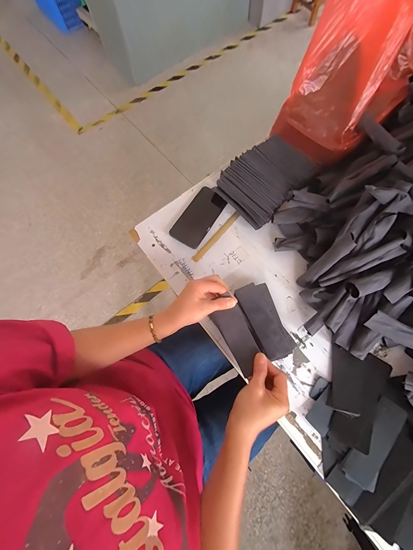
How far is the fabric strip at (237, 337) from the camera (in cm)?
41.6
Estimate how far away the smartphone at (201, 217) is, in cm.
57.0
